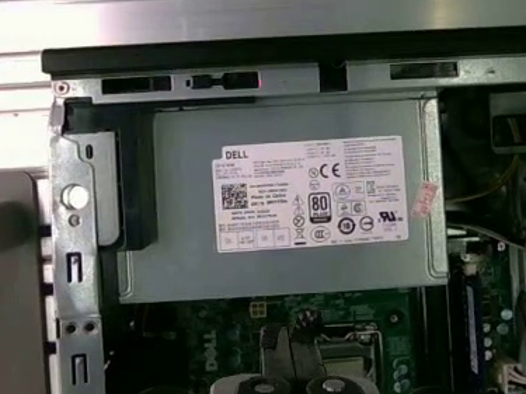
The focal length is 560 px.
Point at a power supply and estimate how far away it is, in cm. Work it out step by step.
Pixel: (284, 195)
Endpoints: (156, 204), (422, 189)
Apparent size = √((422 - 156)² + (204 - 189)²) = 266 px
True size ≈ 10.7 cm
Distance from the camera = focal length × true size / apparent size = 560 × 10.7 / 266 = 22.5 cm
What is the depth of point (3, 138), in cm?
37.8
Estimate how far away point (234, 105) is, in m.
0.223
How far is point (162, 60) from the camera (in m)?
0.212
